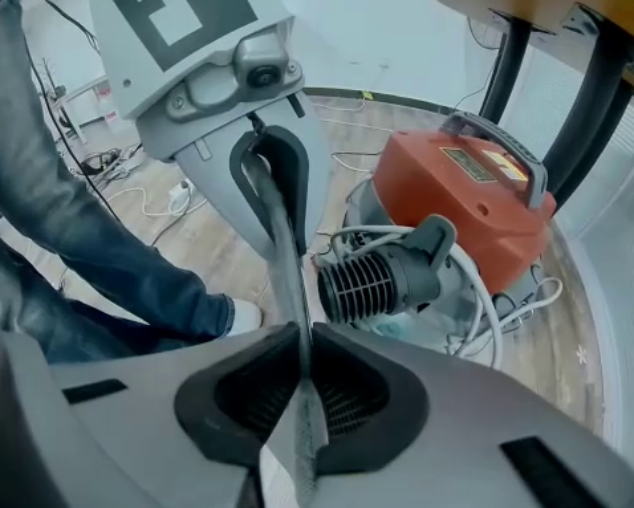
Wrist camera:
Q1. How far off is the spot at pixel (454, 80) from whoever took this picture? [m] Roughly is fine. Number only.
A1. 1.15

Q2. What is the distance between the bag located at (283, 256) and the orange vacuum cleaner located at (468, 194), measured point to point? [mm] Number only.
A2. 154

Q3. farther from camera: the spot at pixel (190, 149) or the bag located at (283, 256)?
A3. bag located at (283, 256)

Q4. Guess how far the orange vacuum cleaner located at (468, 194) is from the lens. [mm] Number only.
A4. 137

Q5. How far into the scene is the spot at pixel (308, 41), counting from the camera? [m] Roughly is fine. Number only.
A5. 1.14

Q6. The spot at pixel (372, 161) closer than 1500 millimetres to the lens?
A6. yes

